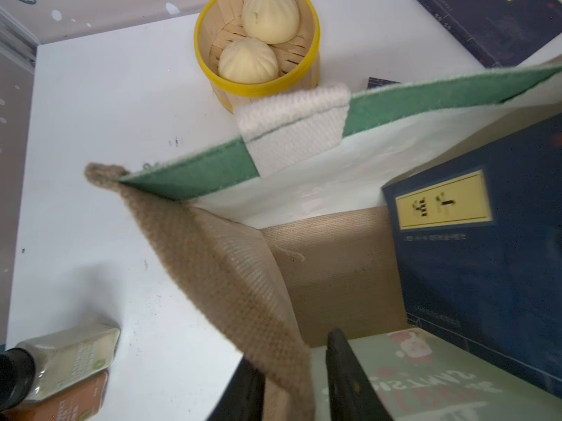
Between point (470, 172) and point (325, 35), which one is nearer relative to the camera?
point (470, 172)

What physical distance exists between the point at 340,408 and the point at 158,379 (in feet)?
1.017

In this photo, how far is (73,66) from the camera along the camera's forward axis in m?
0.407

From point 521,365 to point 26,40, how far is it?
755 mm

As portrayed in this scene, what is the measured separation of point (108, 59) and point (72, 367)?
41.2 cm

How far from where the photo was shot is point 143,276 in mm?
322

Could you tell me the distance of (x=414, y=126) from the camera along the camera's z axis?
107mm

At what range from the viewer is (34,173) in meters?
0.374

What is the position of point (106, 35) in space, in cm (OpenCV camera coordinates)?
(-29.2, -27.6, 41.2)

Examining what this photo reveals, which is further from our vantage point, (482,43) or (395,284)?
(482,43)

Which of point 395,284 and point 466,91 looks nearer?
point 466,91

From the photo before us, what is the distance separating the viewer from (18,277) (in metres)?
0.344

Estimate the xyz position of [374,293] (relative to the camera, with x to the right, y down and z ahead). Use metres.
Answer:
(0.113, 0.093, 0.278)

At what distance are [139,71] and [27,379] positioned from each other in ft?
1.257

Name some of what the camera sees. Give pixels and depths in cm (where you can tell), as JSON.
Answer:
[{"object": "bamboo steamer", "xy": [263, 89], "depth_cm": 28.7}, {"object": "upright navy book", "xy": [507, 273]}]

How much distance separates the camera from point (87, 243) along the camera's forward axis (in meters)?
0.341

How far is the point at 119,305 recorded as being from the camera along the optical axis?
31.9 centimetres

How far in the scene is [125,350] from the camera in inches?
12.07
